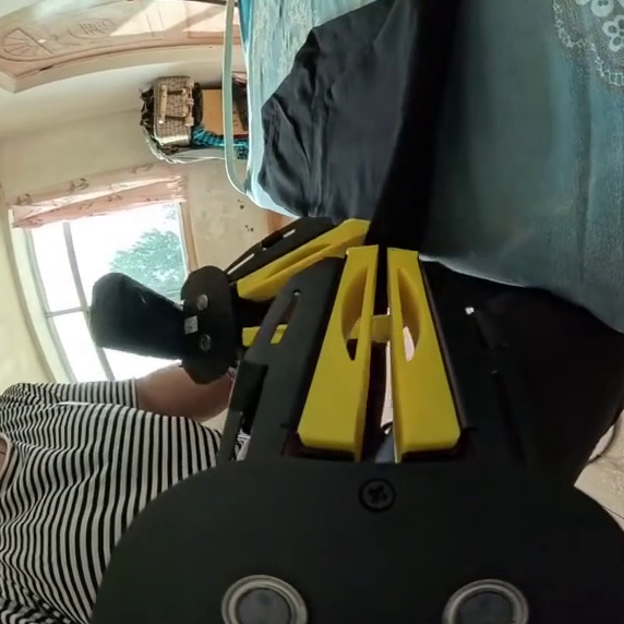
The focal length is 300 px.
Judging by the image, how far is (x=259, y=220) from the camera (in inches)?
150.45

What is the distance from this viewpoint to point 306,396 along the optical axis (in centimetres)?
7.4

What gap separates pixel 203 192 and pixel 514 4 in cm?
384.4

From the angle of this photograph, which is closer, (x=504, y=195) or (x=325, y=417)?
(x=325, y=417)

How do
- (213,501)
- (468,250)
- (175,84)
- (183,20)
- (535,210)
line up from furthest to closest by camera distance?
(175,84)
(183,20)
(468,250)
(535,210)
(213,501)

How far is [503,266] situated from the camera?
175 millimetres

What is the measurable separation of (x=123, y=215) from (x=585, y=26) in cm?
424.8

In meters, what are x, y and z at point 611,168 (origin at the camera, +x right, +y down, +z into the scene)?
(0.143, -0.066, 0.088)

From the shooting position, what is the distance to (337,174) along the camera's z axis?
0.394m

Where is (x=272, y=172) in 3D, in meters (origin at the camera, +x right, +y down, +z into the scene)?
(-0.105, -0.325, 0.685)

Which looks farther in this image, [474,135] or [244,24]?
[244,24]

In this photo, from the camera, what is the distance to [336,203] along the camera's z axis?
0.414 metres

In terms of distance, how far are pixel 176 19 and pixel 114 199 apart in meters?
2.311

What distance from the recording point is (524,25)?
10.0 cm

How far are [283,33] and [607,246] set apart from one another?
0.864 meters

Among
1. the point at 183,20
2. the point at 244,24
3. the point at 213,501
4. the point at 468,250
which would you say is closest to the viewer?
the point at 213,501

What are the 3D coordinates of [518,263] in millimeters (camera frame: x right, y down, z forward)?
(130, -28, 162)

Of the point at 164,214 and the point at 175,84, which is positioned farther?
the point at 164,214

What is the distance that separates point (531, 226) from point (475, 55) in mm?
131

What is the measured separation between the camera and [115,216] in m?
3.335

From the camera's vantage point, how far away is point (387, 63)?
8.96 inches

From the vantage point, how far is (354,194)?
0.357m

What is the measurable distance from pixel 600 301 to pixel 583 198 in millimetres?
60
